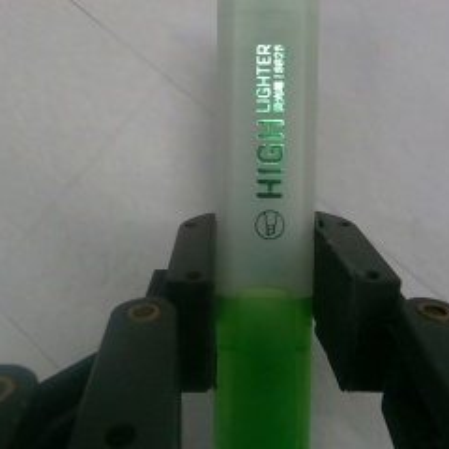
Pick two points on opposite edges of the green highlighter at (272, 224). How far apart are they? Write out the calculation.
Actual size ≈ 1.9 cm
Endpoints: (218, 224), (314, 224)
Apparent size = 314 − 218 = 96 px
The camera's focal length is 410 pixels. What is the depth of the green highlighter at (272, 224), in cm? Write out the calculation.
Depth = focal length × actual size ÷ apparent size = 410 × 1.9 ÷ 96 = 8.1 cm
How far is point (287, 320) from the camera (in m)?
0.080
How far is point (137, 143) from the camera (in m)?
0.135
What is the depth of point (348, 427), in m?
0.124
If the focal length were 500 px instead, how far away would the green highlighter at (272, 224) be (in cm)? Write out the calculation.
Depth = focal length × actual size ÷ apparent size = 500 × 1.9 ÷ 96 = 9.9 cm
